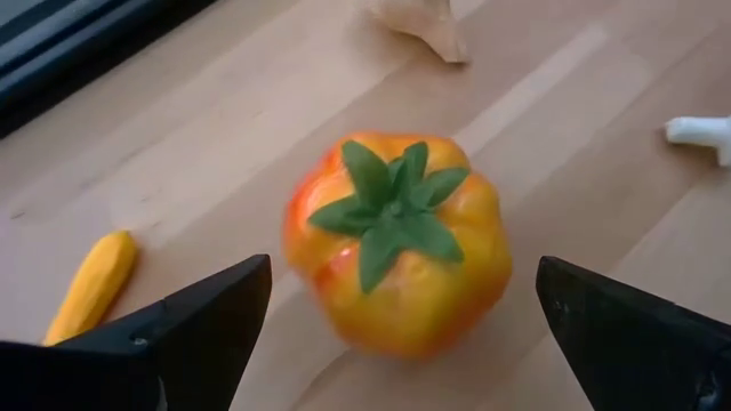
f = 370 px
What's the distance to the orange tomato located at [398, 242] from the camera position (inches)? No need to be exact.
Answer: About 4in
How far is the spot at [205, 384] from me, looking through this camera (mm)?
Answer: About 76mm
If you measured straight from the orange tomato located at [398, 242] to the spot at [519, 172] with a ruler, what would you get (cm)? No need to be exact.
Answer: About 10cm
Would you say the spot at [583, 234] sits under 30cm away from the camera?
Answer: Yes
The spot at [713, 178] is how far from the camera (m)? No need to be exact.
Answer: About 0.17m
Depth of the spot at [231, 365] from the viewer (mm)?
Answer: About 86mm
